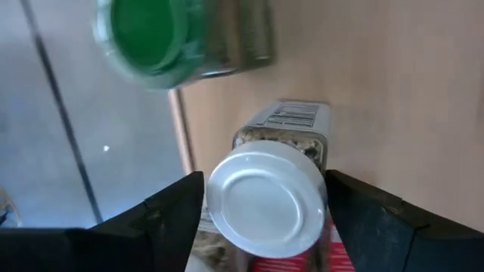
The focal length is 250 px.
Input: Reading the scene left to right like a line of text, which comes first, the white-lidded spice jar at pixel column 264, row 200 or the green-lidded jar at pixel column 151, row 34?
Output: The green-lidded jar
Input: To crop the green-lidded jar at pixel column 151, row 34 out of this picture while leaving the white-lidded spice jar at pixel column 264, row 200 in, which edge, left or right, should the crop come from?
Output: Left
